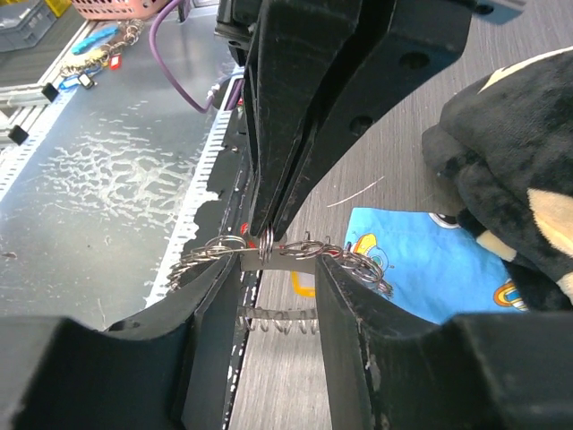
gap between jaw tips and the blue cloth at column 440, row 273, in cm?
26.2
